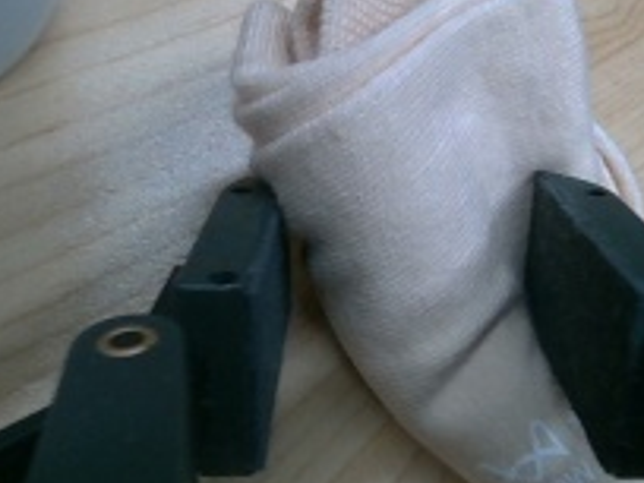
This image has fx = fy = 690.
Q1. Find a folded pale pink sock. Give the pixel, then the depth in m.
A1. (418, 159), 0.084 metres

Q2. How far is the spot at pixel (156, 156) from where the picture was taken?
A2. 0.114 metres.

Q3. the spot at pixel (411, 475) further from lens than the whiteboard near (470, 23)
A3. I don't see any whiteboard in this image.

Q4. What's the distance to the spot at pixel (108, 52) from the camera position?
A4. 0.119 metres.

